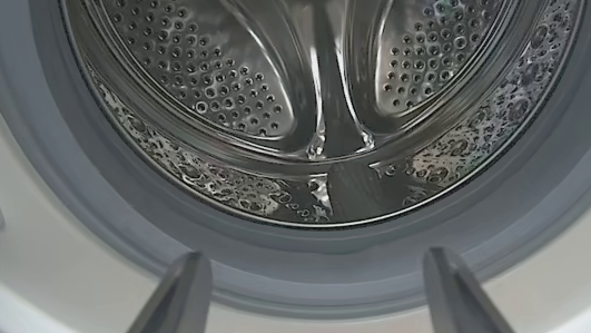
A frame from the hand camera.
Measured from the camera, the spot at pixel <121, 312> is 0.310 m away.
The spot at pixel <164, 238> appears at a camera distance of 0.287 m.
From where the picture was taken, the spot at pixel <451, 235> is about 0.306 m away.
